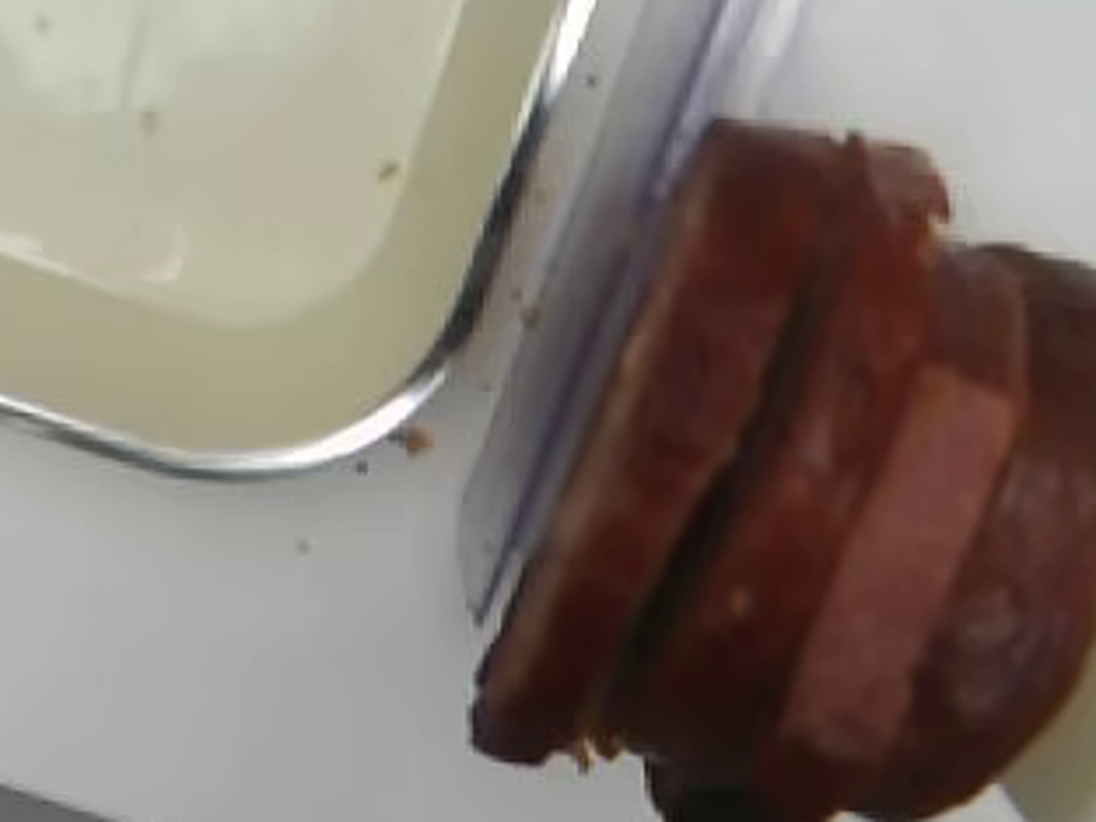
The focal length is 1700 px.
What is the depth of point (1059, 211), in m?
0.194
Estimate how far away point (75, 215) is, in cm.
20.2
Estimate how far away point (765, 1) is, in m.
0.189
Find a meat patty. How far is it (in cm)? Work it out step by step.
Location: (681, 397)
Edges: (525, 762), (784, 130)
Size in pixels = √((784 − 525)² + (762 − 130)²) = 683 px
Physical size ≈ 5.9 cm
Depth = focal length × physical size ÷ size in pixels = 1700 × 5.9 ÷ 683 = 14.7 cm
